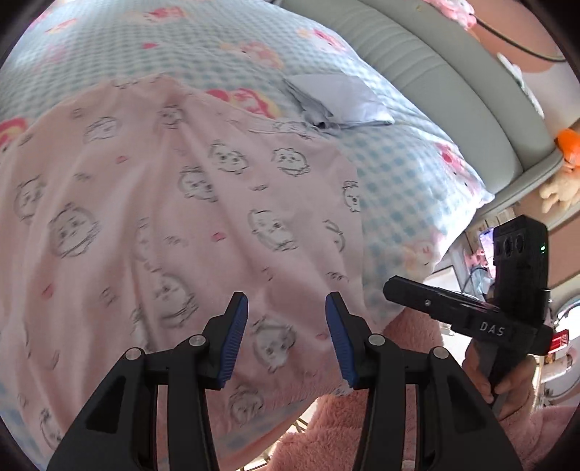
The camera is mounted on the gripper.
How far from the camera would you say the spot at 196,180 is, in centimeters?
Depth: 17.9 centimeters.
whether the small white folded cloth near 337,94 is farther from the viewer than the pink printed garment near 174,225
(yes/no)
yes
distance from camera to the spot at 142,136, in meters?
0.171 meters or so.
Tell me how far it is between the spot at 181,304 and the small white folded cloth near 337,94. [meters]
Best guess: 0.401 meters.
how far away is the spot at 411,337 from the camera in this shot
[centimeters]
Somewhere near 24.5 centimeters.
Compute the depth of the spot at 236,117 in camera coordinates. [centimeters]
Maybe 24.2 centimeters.
